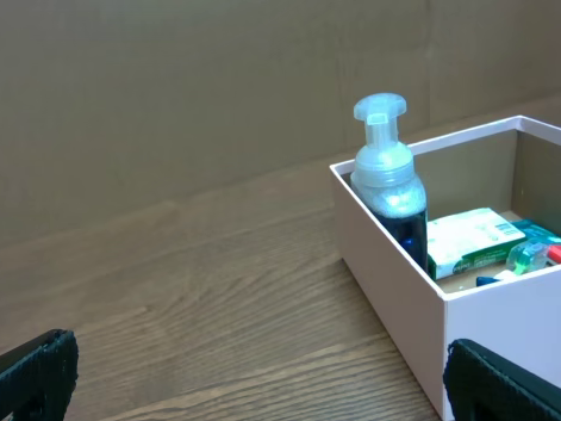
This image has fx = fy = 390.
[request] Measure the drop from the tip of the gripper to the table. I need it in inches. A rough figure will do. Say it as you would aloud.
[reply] seven inches
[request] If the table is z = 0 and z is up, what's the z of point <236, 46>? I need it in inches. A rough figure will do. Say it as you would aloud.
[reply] eight inches
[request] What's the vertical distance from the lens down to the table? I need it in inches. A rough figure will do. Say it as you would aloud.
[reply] ten inches
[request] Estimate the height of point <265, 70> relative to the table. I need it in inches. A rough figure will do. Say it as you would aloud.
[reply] six inches
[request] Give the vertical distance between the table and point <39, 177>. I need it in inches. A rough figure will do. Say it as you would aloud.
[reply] four inches
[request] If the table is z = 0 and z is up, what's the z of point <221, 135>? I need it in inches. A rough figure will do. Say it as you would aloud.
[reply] three inches
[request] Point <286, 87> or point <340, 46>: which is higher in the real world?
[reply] point <340, 46>
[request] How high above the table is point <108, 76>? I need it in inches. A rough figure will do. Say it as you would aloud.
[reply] eight inches
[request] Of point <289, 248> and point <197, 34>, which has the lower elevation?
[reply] point <289, 248>
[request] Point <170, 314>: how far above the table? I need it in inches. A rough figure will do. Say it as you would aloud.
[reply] zero inches
